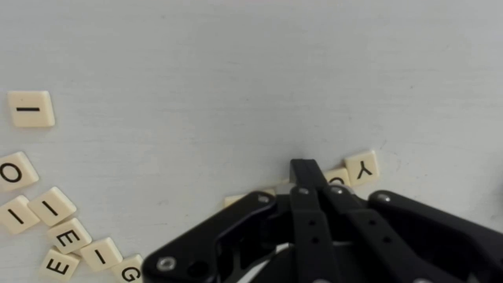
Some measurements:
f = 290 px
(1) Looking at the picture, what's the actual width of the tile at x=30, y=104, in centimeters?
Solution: 2
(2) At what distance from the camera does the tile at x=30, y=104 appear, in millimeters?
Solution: 149
